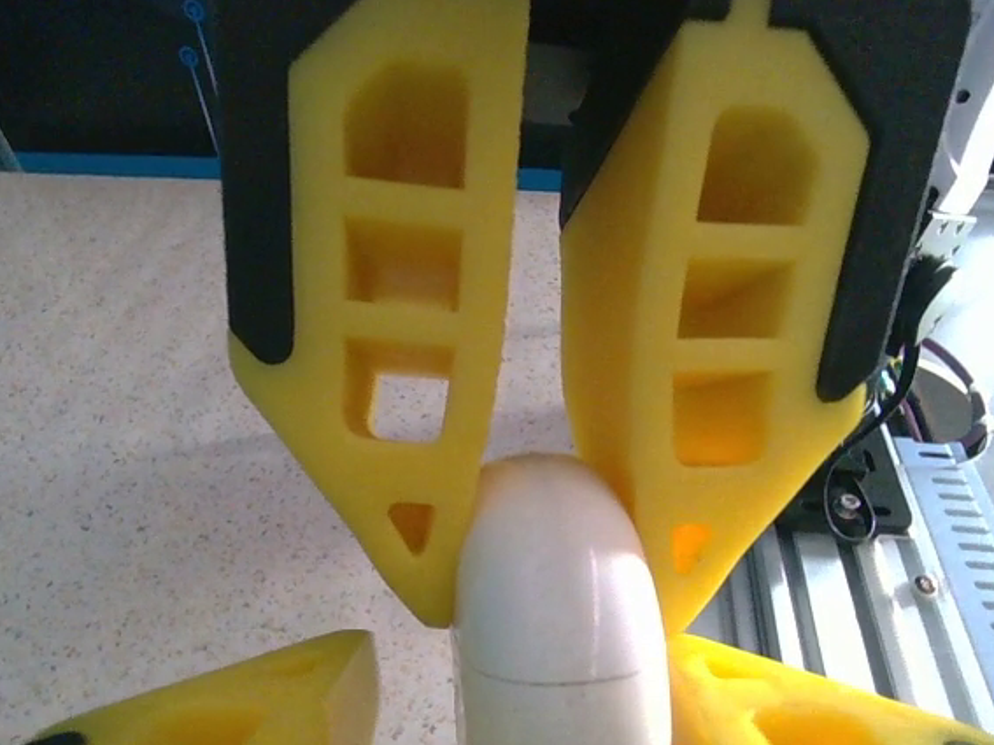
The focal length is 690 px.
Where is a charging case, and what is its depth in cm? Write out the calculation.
Pixel: (563, 647)
Edges: (454, 646), (665, 646)
Span in the image = 665 − 454 = 211 px
Real span ≈ 2.0 cm
Depth = focal length × real span / span in the image = 690 × 2.0 / 211 = 6.5 cm
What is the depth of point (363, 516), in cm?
6.8
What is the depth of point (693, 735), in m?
0.064
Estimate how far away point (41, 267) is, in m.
0.549
